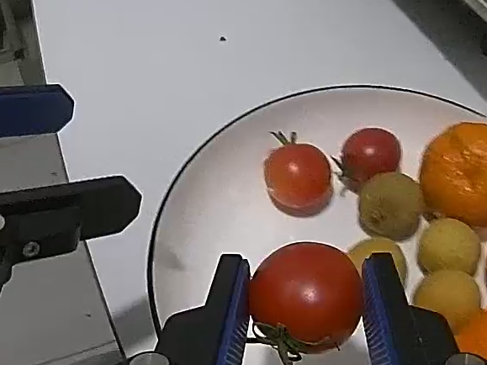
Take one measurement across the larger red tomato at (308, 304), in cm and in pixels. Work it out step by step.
True span ≈ 2.7 cm
Opposite edges: (287, 245), (325, 351)
Span in pixels = √((325 − 287)² + (351 − 245)²) = 113 px
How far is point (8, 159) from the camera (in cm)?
113.6
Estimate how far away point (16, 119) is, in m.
0.168
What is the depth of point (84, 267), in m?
0.965
